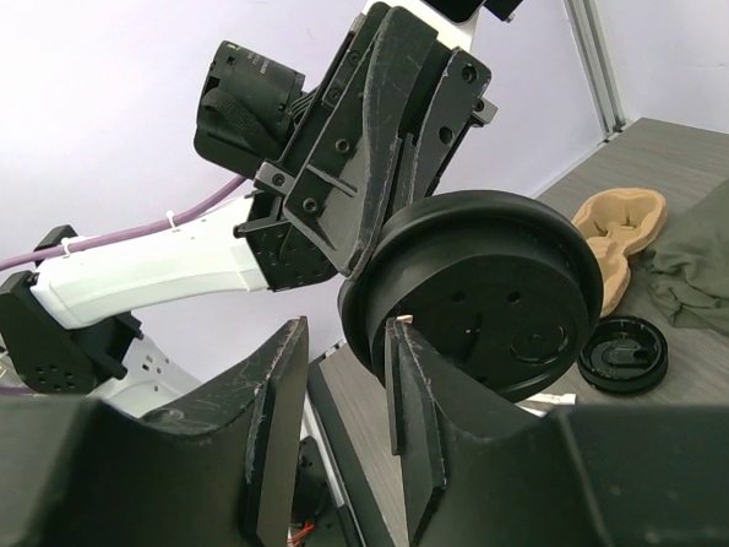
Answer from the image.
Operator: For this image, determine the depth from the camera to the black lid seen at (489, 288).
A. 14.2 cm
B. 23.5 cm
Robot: A
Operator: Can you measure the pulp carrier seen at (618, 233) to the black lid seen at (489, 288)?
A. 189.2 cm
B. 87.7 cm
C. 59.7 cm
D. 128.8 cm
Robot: C
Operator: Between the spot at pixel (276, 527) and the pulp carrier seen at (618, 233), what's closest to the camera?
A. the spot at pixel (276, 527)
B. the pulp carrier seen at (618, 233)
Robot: A
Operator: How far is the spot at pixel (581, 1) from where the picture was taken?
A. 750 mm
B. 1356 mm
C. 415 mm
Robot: A
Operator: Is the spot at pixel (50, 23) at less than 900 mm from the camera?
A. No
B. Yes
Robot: B
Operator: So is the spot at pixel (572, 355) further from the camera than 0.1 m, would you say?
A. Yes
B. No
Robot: A
